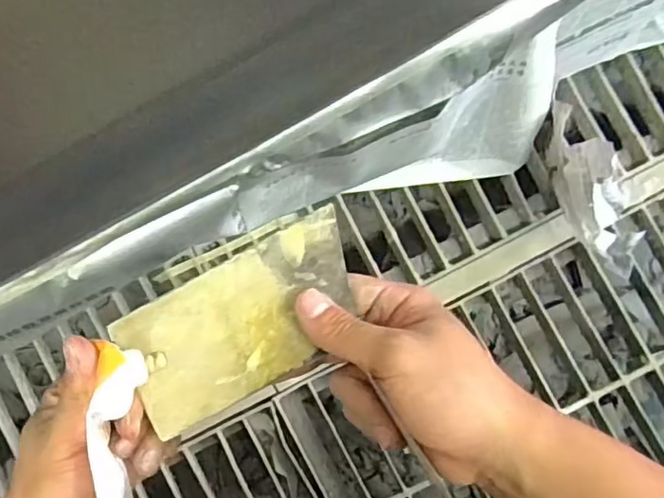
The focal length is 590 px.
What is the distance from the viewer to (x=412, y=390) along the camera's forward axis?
286mm

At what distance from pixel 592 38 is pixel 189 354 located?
611mm

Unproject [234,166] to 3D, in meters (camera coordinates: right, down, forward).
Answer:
(-0.079, -0.064, 0.474)

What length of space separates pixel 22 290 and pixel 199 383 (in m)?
0.227

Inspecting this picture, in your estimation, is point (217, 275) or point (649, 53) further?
point (649, 53)

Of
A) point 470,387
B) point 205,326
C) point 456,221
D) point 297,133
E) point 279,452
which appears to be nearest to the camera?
point 470,387

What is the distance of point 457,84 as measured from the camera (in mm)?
518

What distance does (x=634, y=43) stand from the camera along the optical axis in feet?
2.598

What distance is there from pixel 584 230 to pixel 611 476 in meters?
0.468

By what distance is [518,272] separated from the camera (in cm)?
75.9

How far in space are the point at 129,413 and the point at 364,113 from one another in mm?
307

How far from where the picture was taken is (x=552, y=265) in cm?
78.0

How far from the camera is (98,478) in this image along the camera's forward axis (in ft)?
0.863

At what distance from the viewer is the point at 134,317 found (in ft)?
1.082

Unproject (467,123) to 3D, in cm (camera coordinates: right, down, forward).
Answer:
(14.3, -13.4, 70.8)

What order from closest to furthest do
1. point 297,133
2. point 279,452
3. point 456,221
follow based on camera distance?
1. point 297,133
2. point 279,452
3. point 456,221

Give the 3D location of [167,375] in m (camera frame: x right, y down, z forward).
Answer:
(-0.092, 0.070, 0.316)

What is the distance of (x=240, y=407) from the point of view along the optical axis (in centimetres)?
70.6

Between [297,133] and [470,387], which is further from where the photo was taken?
[297,133]

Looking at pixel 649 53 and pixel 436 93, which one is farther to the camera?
pixel 649 53

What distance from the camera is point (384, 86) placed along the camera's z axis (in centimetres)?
48.9

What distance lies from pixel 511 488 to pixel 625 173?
0.602m

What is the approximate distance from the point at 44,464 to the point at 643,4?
0.739m
